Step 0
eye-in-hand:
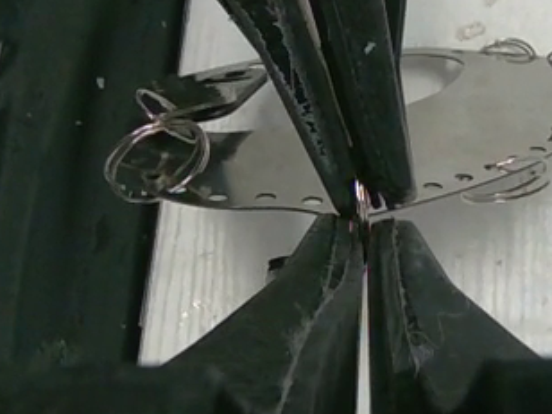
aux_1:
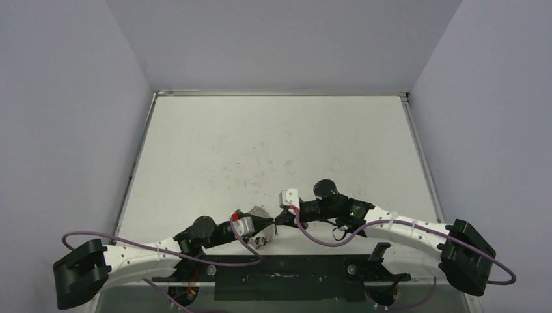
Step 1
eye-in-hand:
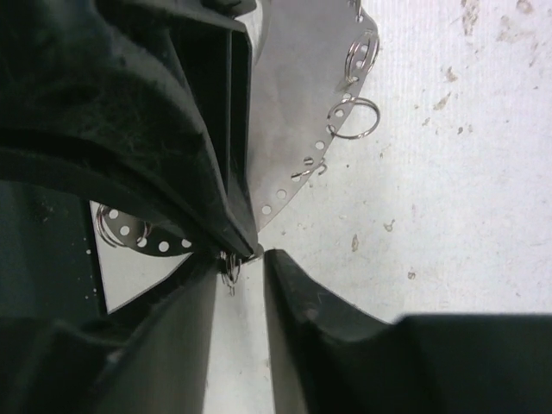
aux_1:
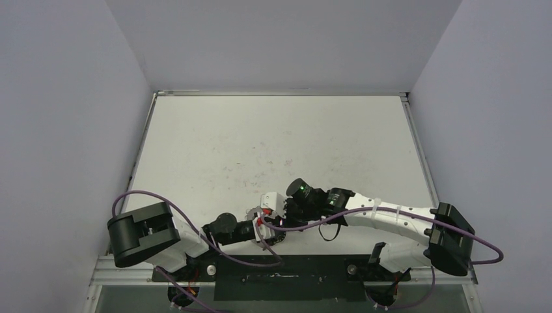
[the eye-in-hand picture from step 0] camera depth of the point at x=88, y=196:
11.2 in
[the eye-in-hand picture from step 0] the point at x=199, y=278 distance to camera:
10.8 in
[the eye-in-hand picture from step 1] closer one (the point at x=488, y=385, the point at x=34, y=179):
the point at x=488, y=385
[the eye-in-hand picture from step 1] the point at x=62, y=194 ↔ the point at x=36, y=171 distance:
6.1 in
